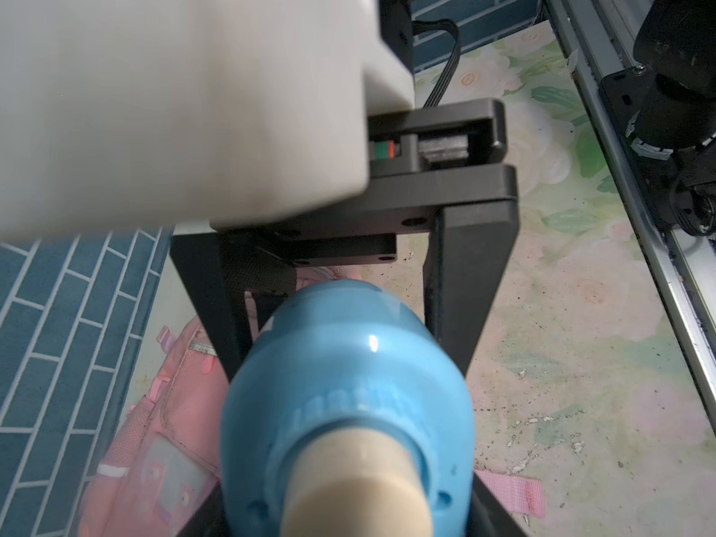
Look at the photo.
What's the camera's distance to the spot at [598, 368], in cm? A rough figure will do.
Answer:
28 centimeters
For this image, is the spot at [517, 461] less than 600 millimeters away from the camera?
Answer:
Yes
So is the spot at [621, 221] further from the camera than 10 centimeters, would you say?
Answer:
Yes
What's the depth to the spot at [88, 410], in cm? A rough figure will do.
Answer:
45 centimeters
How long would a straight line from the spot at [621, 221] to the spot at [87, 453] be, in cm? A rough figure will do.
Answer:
77 centimeters
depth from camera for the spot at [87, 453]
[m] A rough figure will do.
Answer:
0.43 meters
